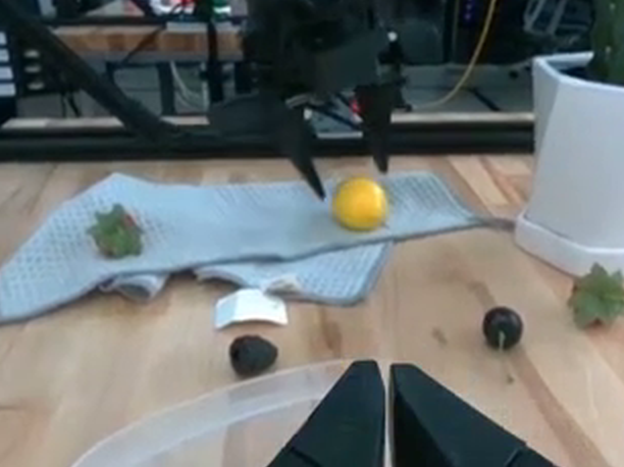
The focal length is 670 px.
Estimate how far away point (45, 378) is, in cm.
37.1
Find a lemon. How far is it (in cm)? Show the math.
Position in the image: (361, 194)
Opposite edges: (333, 203), (386, 203)
Apparent size = 386 - 333 = 53 px
Physical size: about 4.3 cm
Distance from the camera = focal length * physical size / apparent size = 670 * 4.3 / 53 = 54.4 cm
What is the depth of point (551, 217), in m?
0.496
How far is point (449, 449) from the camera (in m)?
0.074
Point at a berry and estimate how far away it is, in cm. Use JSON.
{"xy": [251, 353], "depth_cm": 37.2}
